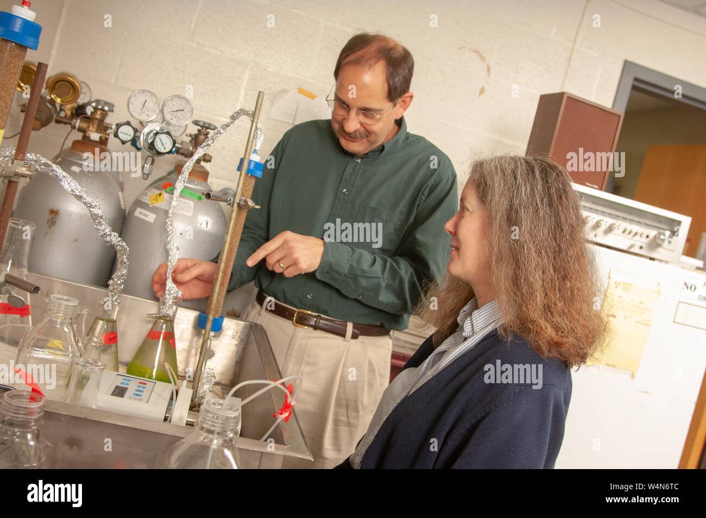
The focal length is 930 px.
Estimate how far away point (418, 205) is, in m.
2.354
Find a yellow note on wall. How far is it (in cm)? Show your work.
Position in the image: (628, 319)
Opposite edges: (623, 369), (633, 275)
Apparent size = sqrt((633 - 623)^2 + (369 - 275)^2) = 95 px
Physical size ≈ 27.5 cm
Depth = focal length * physical size / apparent size = 930 * 27.5 / 95 = 269.2 cm
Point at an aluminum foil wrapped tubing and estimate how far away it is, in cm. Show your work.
Position in the image: (178, 186)
Opposite edges: (159, 313), (240, 108)
Apparent size = sqrt((240 - 159)^2 + (313 - 108)^2) = 220 px
Physical size ≈ 39.7 cm
Depth = focal length * physical size / apparent size = 930 * 39.7 / 220 = 167.8 cm
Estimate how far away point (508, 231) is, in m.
1.732
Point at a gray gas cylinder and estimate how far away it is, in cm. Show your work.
Position in the image: (72, 220)
Opposite edges: (72, 280), (75, 141)
Apparent size = sqrt((75 - 72)^2 + (280 - 141)^2) = 139 px
Physical size ≈ 34.7 cm
Depth = focal length * physical size / apparent size = 930 * 34.7 / 139 = 232.2 cm
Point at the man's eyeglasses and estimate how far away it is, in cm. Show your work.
Position in the image: (358, 112)
Opposite edges: (328, 105), (382, 117)
Apparent size = sqrt((382 - 328)^2 + (117 - 105)^2) = 55 px
Physical size ≈ 13.3 cm
Depth = focal length * physical size / apparent size = 930 * 13.3 / 55 = 224.9 cm
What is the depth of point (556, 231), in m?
1.709
